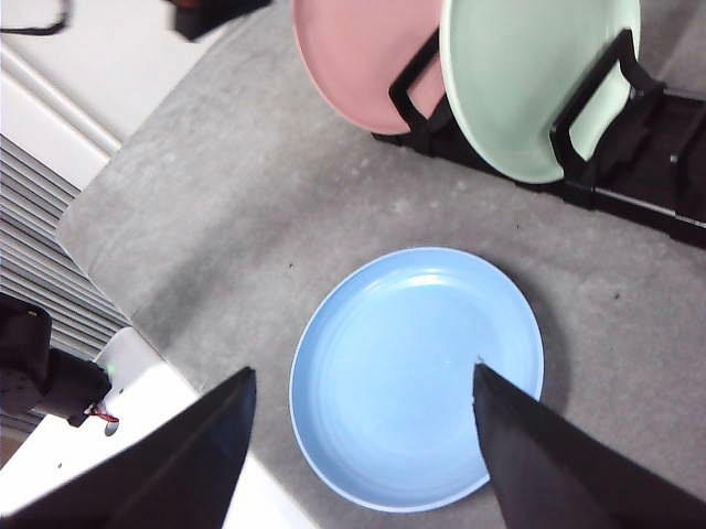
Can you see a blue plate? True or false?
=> True
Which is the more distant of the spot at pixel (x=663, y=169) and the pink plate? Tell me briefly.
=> Looks like the pink plate.
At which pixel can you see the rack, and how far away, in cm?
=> (x=651, y=164), 38.2 cm
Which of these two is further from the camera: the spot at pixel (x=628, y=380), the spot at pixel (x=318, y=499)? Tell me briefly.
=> The spot at pixel (x=318, y=499).
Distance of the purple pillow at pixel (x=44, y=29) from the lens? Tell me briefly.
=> No purple pillow in view, so I can't say.
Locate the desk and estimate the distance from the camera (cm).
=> (x=198, y=198), 65.4 cm
